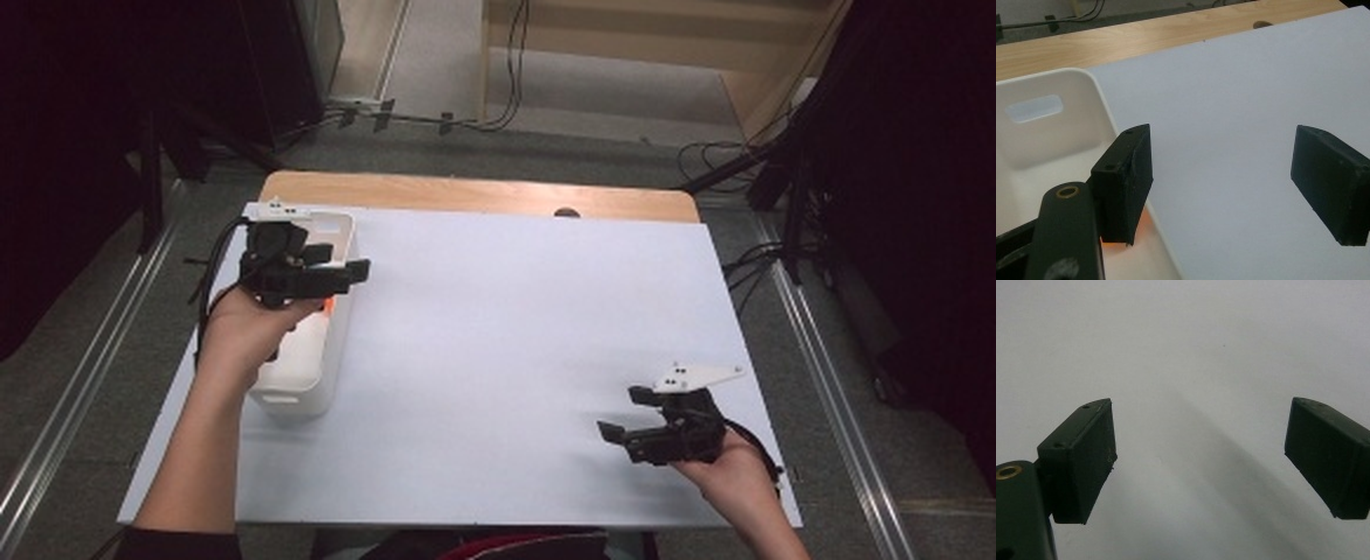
Question: How much further away from here is the surface at 1296,111 than the surface at 1094,86, in cm? No need to be exact. Number only.
Answer: 14

Question: How far apart are the surface at 1319,117 and the surface at 1227,72 in real space, point to point, in cm? No need to be exact. Number only.
Answer: 14

Question: Need depth of the surface at 1258,260 from the camera. Measure in cm. No need to be exact. Number only.
Answer: 23

